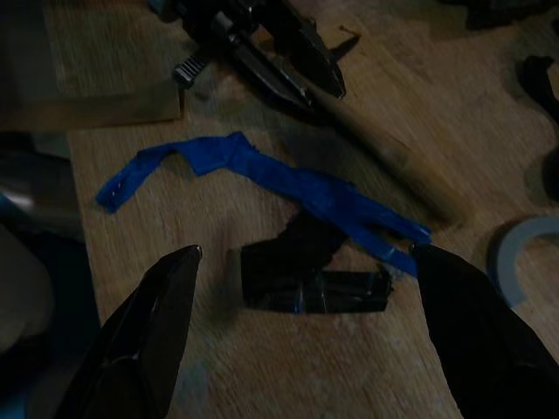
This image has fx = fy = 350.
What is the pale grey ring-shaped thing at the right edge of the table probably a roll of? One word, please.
Tape

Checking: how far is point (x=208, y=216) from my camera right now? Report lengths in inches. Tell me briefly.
Around 8.4 inches.

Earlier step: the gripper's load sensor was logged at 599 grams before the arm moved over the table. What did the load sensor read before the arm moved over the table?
The load sensor read 599 grams.

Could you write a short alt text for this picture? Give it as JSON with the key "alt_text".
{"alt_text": "Dim view of a wooden tabletop with strips of material and other items, seen between two black gripper fingers"}

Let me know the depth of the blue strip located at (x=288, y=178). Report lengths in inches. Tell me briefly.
Approximately 8.4 inches.

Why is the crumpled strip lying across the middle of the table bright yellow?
It's blue, not yellow.

